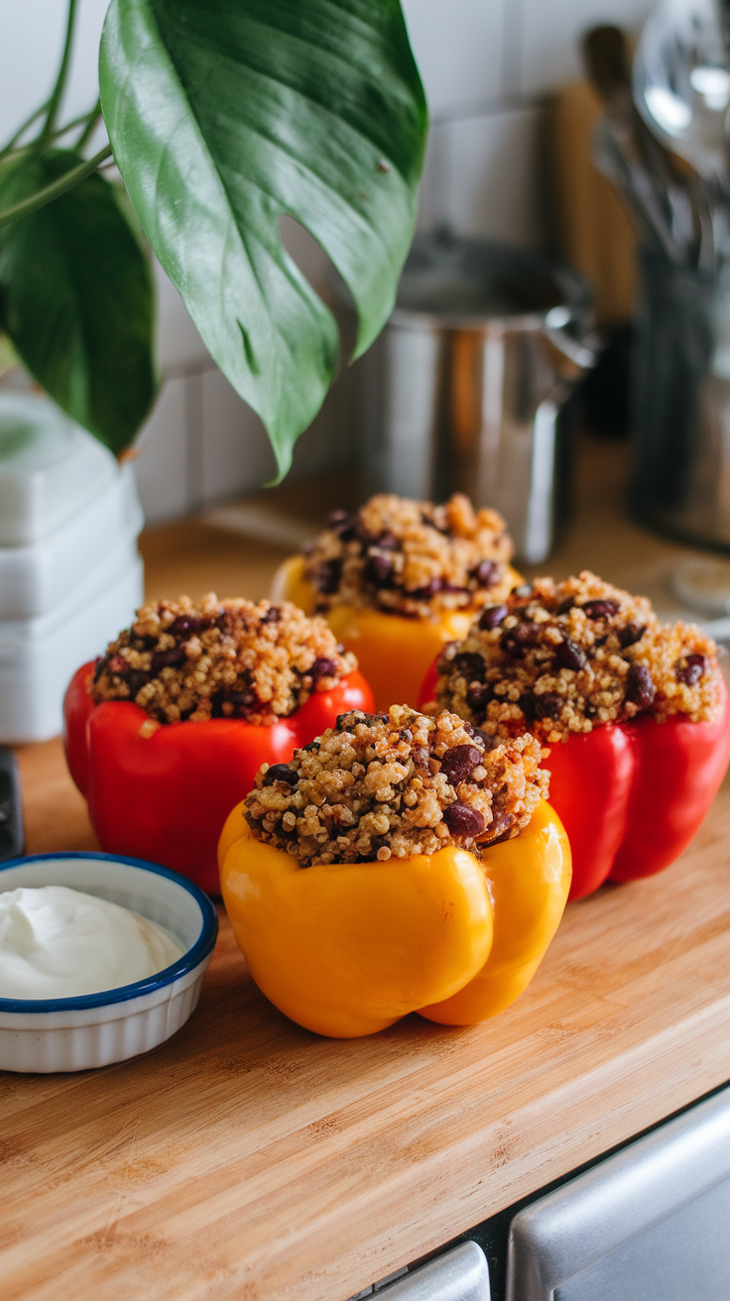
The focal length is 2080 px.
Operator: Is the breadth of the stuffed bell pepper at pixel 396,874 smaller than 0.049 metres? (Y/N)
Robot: N
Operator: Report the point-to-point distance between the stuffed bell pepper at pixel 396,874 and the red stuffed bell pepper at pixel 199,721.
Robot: 0.096 metres
